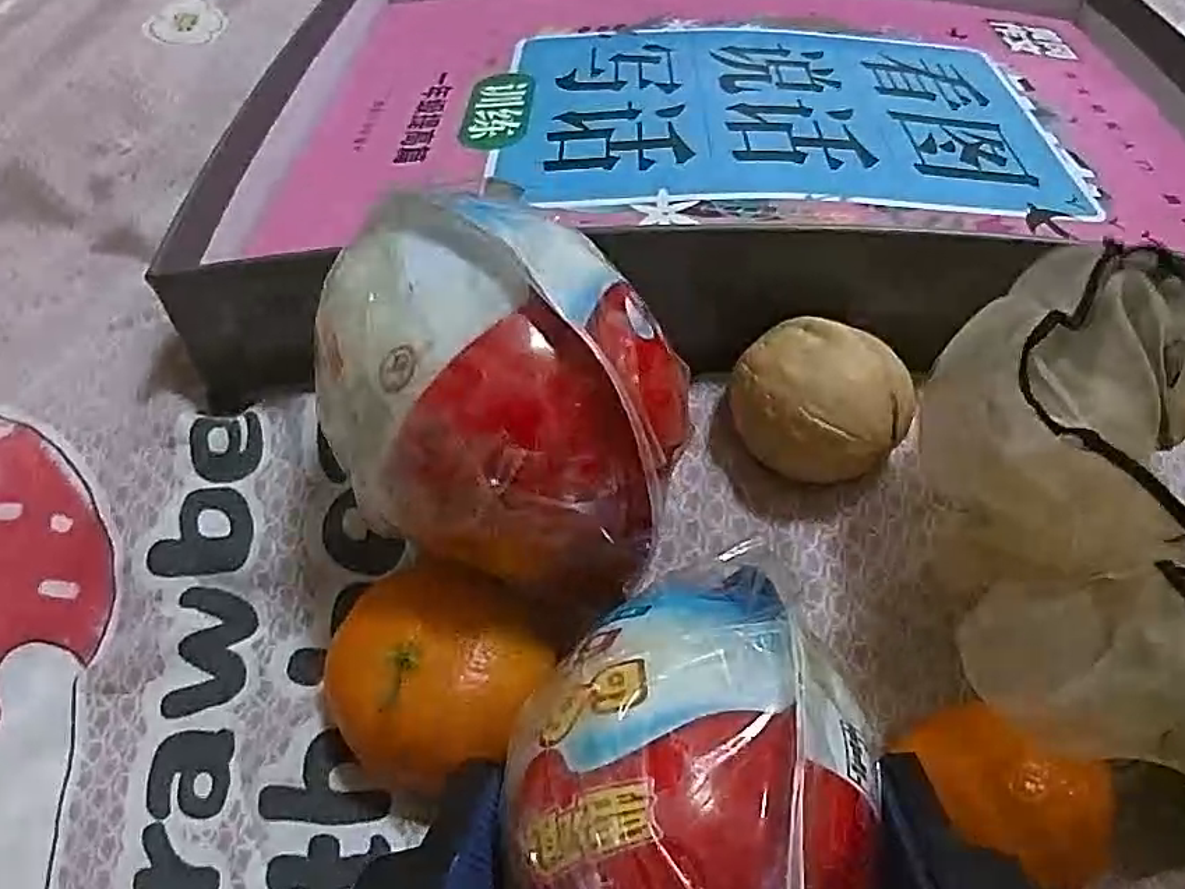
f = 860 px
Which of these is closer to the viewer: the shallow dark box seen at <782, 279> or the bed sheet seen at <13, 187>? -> It's the shallow dark box.
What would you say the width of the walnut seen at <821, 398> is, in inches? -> Around 1.3 inches, I'd say.
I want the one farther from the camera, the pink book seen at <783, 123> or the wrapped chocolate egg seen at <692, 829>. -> The pink book is deeper.
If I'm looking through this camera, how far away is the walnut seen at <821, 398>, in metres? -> Close to 0.148 metres.
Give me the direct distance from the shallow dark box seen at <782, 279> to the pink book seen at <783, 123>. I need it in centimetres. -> Around 9.7 centimetres, point to point.
